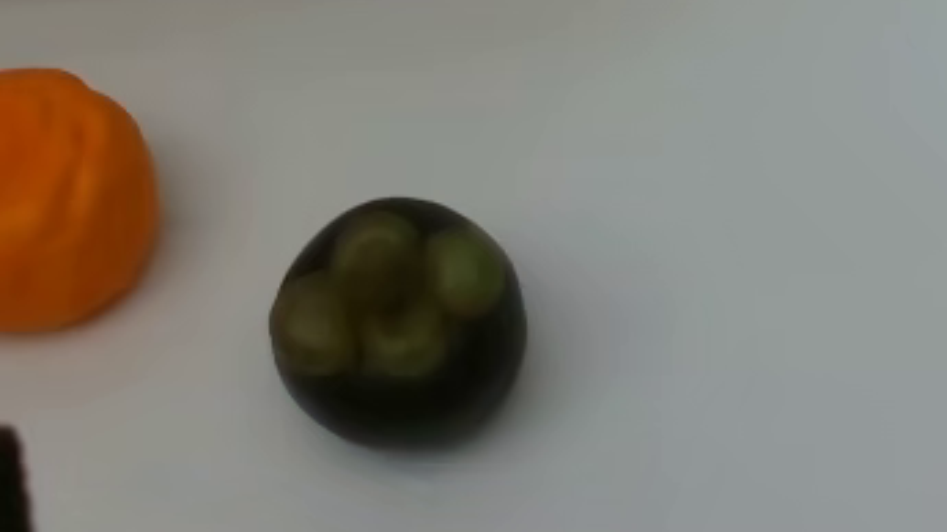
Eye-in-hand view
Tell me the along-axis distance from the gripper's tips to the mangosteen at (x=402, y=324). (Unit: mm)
236 mm

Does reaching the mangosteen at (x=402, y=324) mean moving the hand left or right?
left

